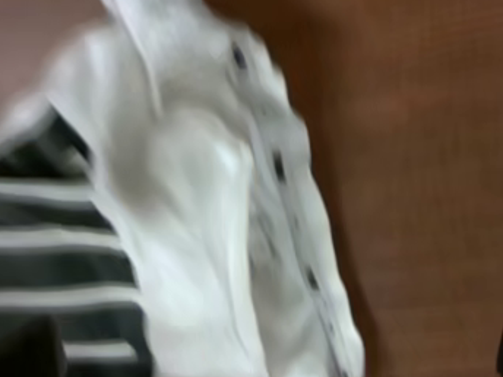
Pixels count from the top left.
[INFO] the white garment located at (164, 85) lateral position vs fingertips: left by 5.1 cm
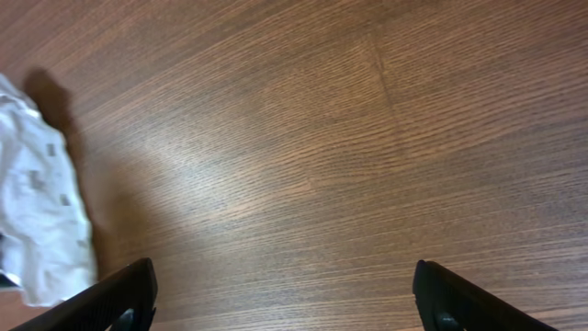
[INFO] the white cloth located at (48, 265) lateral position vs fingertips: left by 27.3 cm
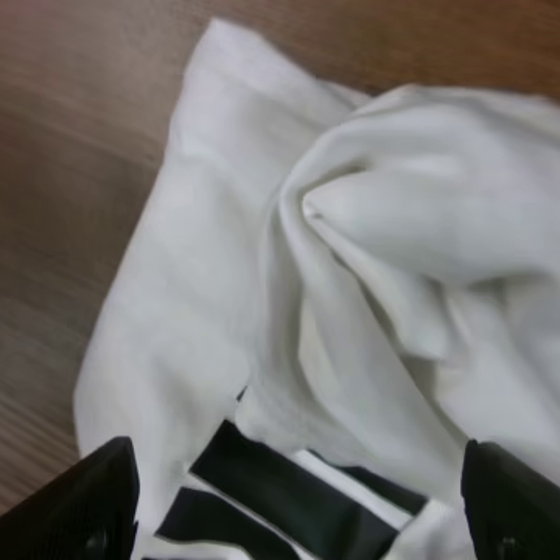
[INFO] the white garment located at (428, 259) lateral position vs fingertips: right by 3.2 cm
